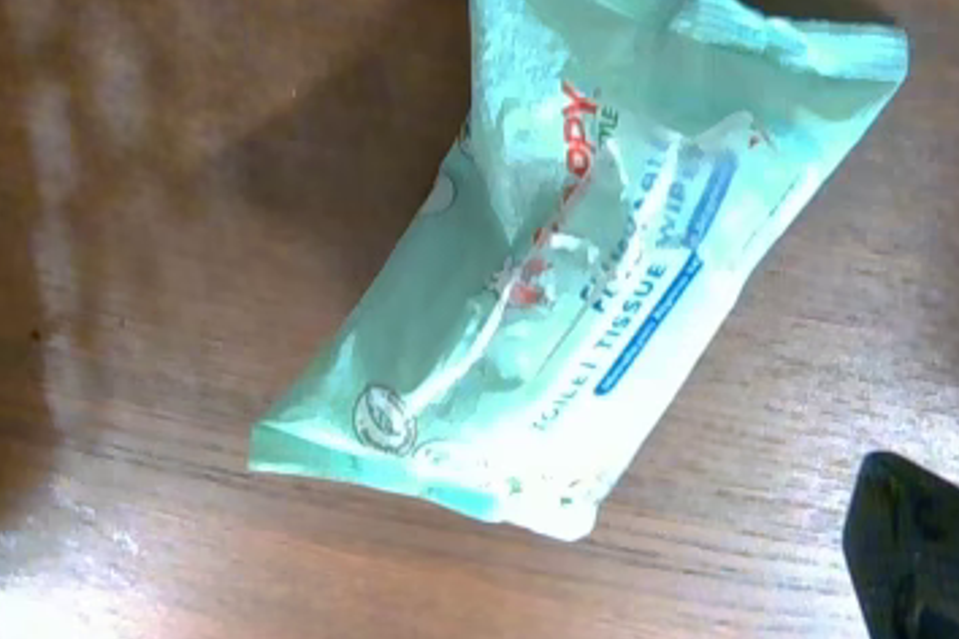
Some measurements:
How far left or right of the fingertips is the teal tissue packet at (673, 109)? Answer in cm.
4.2 right
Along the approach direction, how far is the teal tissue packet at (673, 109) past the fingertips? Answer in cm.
6.6
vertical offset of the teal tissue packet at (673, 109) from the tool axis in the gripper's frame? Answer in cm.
2.1 up
